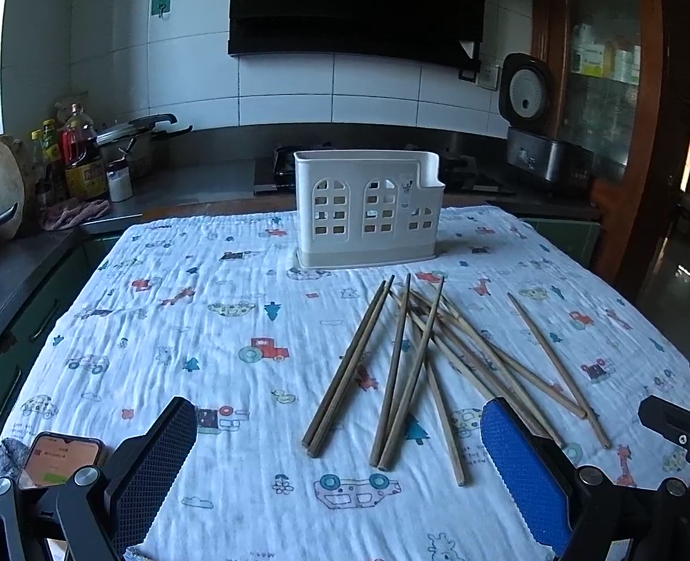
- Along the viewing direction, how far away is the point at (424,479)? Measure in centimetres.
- 20.9 centimetres
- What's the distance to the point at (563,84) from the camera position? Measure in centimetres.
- 107.4 centimetres
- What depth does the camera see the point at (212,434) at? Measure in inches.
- 9.2 inches
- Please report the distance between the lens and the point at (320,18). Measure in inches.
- 36.9 inches
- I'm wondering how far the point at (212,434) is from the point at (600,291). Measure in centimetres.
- 55.0 centimetres
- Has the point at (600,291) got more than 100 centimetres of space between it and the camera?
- No
